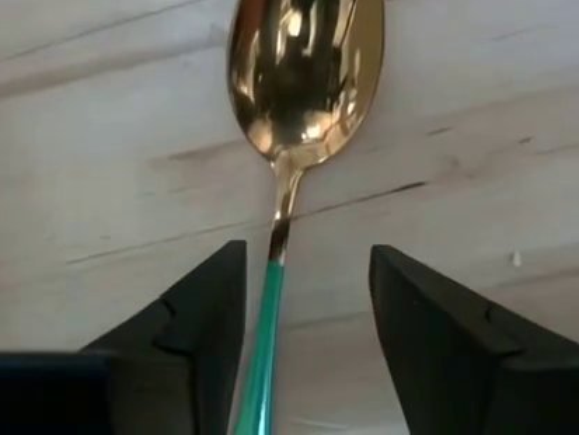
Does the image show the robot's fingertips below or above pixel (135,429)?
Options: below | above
above
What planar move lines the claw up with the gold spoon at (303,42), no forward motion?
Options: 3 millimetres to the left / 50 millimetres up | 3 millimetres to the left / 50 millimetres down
3 millimetres to the left / 50 millimetres up
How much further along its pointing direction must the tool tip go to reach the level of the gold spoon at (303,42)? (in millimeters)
7 millimetres
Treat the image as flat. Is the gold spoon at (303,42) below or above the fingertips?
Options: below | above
above
